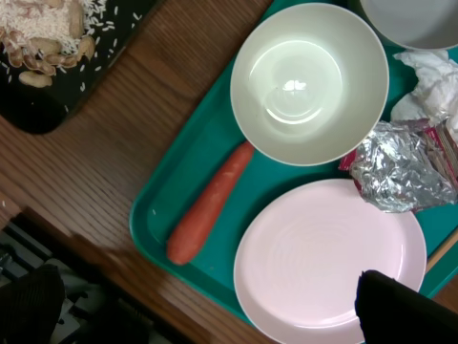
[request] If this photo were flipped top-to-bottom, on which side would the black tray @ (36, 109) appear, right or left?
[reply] left
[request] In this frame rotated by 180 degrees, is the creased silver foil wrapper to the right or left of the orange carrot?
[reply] left
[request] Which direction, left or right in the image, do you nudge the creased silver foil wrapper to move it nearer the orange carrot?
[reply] left
